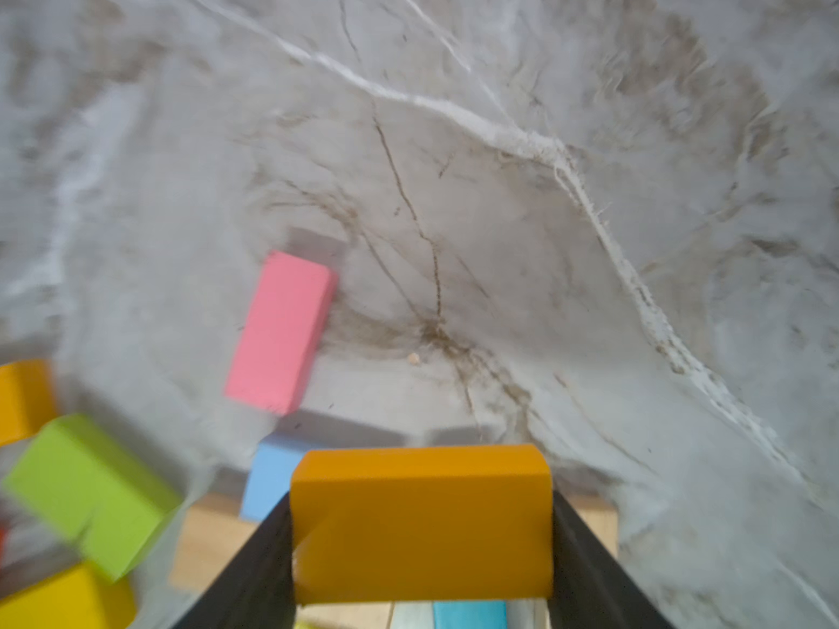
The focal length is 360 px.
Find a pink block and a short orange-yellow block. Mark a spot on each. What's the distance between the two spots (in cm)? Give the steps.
Pink block: at (281, 332), depth ≈ 14.9 cm
Short orange-yellow block: at (420, 523), depth ≈ 8.1 cm
Offset across the image ≈ 6.8 cm
Depth offset = 14.9 - 8.1 = 6.8 cm
Straight-line distance = √(offset across the image² + depth offset²) = √(6.8² + 6.8²) = 9.6 cm
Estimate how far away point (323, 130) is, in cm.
17.2
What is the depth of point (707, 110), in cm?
17.4
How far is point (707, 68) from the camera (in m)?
0.176
